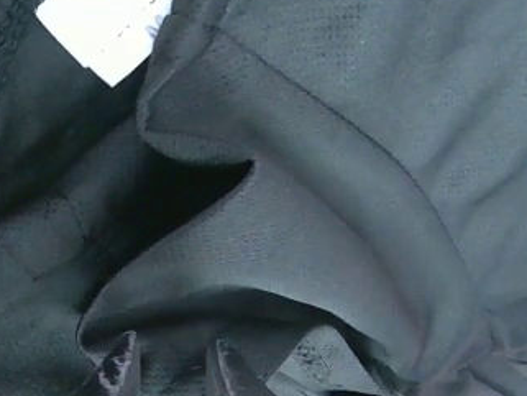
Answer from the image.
[request] Find the left/right offset of the white label located at 107,9 relative to the tips of the gripper. (in millimetres)
[reply] 11 mm left
[request] Looking down the gripper's axis, how far ahead of the tips is the white label located at 107,9?
(a) 16 mm
(b) 28 mm
(c) 9 mm
[reply] (b) 28 mm
